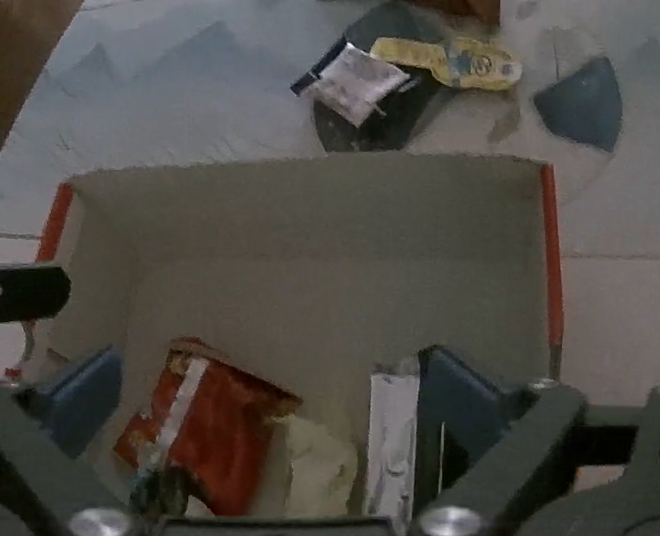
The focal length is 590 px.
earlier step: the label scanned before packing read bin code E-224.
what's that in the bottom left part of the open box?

a red packet

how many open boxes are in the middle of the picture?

there's just one open box.

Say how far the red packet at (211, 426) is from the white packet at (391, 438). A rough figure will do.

~4 in

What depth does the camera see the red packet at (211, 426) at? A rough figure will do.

~13 in

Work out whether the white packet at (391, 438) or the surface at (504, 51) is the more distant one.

the surface at (504, 51)

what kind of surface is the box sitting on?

it's on a pale, smooth surface that looks like tiles.

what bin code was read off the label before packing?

the bin code was E-224.

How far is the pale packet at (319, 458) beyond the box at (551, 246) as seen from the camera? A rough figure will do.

~3 in

